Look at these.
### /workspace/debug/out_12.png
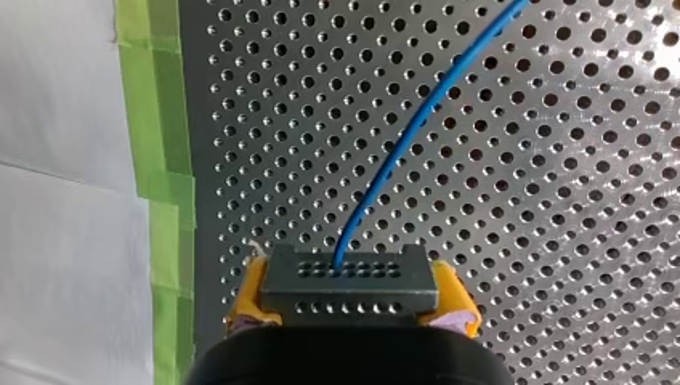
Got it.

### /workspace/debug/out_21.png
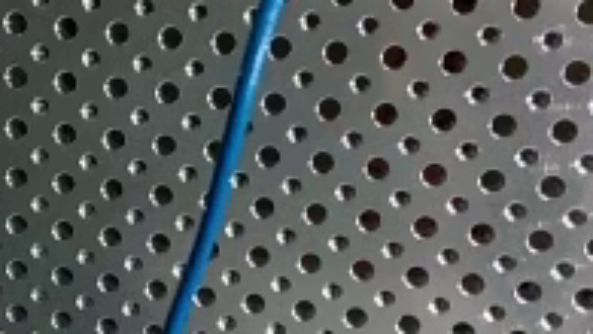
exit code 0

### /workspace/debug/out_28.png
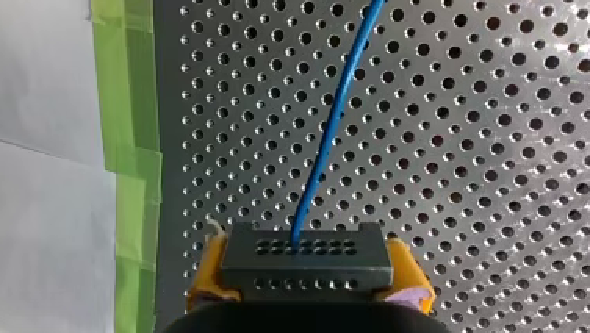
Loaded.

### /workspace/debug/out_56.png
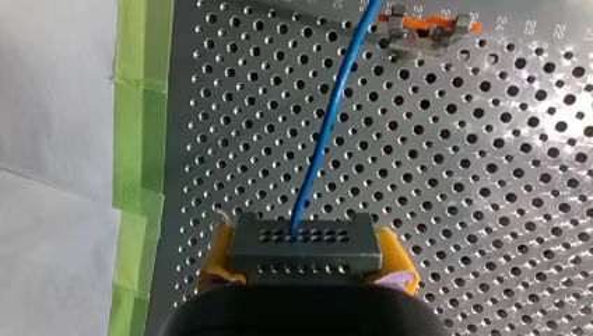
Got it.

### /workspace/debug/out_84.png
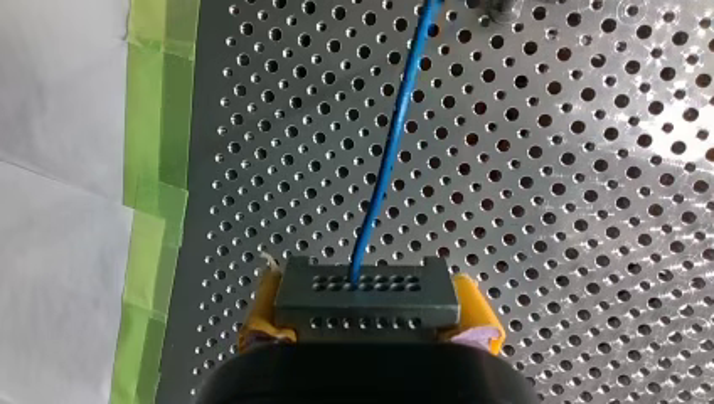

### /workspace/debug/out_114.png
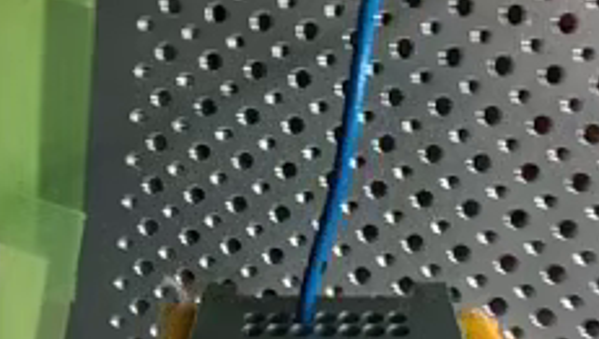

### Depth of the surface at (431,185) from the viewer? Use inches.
13.0

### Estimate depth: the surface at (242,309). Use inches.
4.8

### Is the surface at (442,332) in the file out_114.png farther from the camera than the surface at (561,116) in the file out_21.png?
no

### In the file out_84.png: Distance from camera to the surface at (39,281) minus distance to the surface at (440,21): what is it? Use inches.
4.8

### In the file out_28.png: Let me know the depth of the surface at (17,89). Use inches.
15.8

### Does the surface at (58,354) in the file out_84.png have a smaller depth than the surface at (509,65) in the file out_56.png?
no

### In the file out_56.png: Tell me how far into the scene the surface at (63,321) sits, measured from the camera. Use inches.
18.2

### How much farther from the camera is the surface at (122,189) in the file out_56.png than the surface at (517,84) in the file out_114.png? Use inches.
3.4

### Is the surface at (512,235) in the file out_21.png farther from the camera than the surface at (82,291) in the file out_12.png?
no

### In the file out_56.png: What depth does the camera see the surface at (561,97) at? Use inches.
12.2

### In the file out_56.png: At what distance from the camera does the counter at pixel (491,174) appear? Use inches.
13.1

